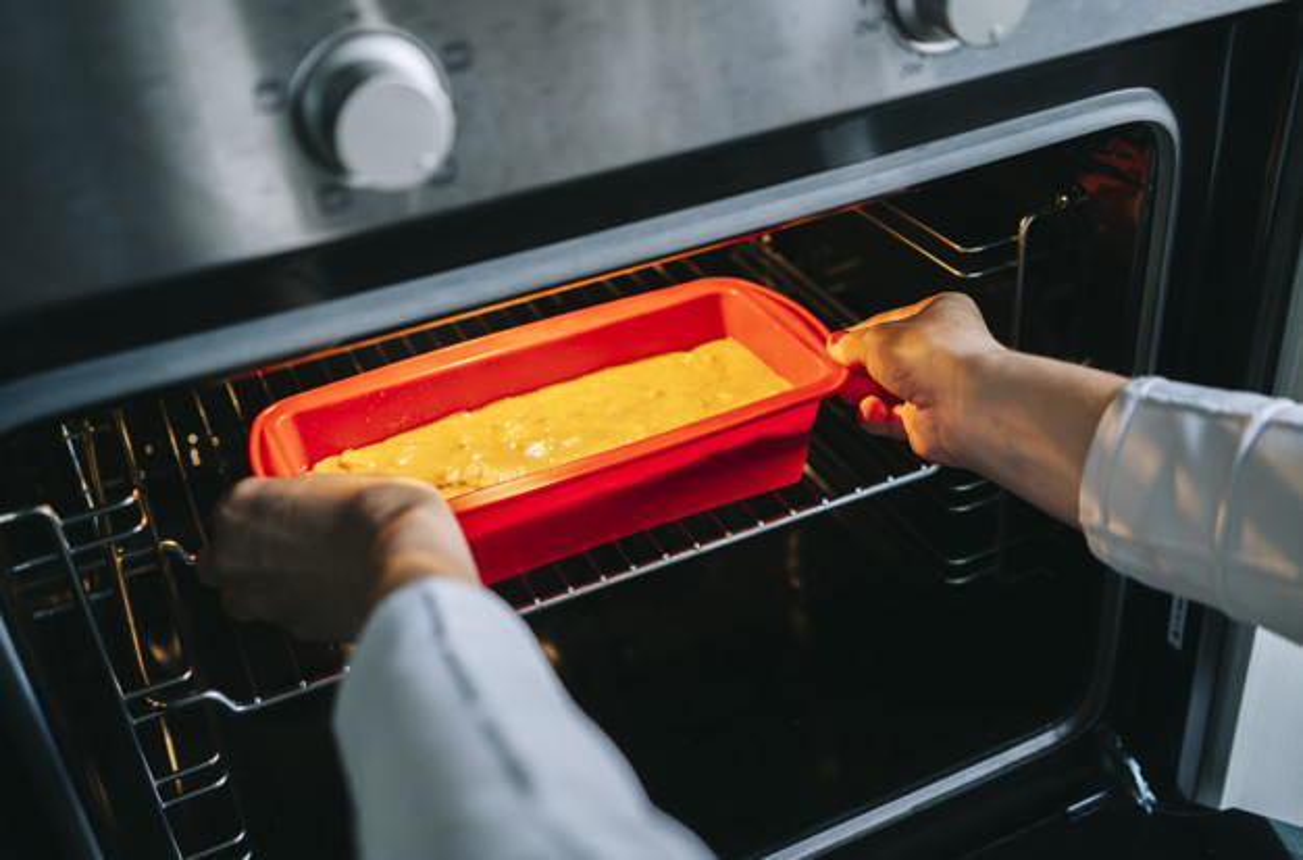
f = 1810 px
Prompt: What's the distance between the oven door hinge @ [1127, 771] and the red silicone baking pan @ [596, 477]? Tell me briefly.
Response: The distance is about 30.0 cm.

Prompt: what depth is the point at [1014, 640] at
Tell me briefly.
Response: It's about 89.4 cm away.

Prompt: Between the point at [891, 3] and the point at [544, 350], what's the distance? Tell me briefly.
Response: ~27.9 cm

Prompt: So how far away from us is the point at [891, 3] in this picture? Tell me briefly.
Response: It's 59.3 cm away.

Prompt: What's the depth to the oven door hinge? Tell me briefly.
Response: Somewhere near 84.1 cm.

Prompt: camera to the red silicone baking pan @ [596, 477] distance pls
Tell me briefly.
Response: The camera is 73.5 cm from the red silicone baking pan @ [596, 477].

